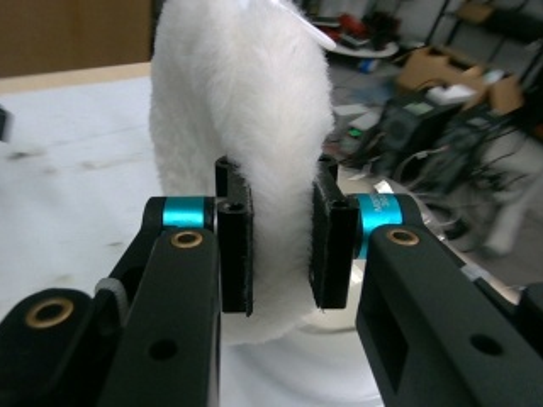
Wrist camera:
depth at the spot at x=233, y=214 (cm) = 8.4
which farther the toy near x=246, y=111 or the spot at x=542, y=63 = spot at x=542, y=63
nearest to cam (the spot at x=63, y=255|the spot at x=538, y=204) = spot at x=63, y=255
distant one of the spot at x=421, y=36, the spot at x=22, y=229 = spot at x=421, y=36
